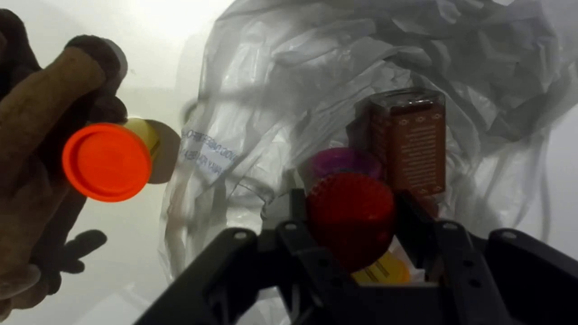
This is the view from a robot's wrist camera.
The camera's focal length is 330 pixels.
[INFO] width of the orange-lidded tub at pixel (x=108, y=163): 2.1 inches
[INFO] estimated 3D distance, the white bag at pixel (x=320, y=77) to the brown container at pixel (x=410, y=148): 3.2 inches
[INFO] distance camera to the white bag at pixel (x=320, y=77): 9.3 inches
